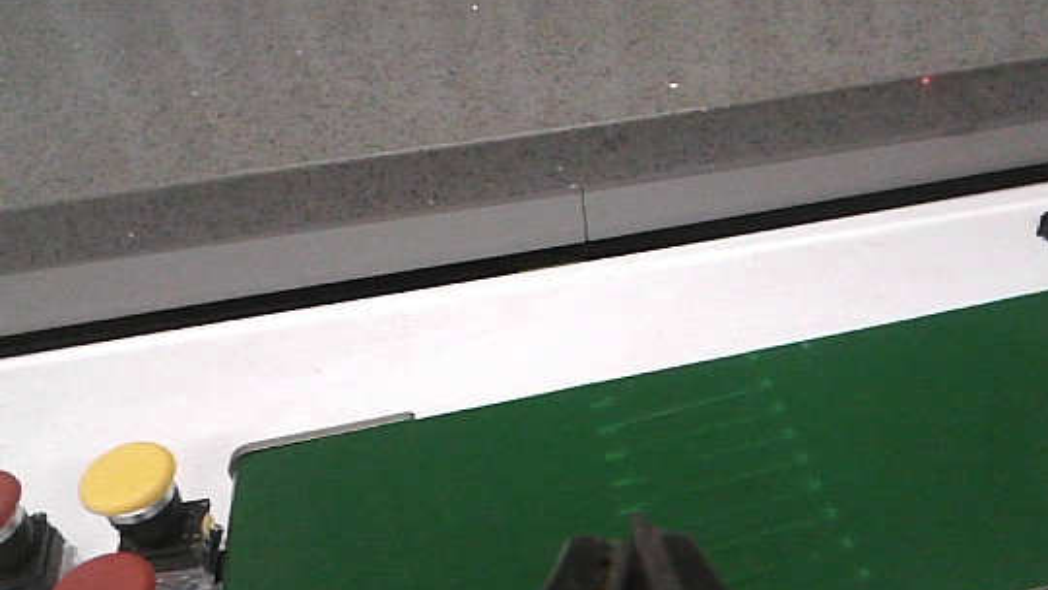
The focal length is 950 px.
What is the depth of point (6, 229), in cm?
52.2
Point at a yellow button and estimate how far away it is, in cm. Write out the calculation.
Pixel: (127, 480)
Opposite edges: (82, 479), (171, 479)
Size in pixels = 171 − 82 = 89 px
True size ≈ 3.7 cm
Depth = focal length × true size ÷ size in pixels = 950 × 3.7 ÷ 89 = 39.5 cm
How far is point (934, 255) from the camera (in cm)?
58.7
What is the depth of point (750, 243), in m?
0.608
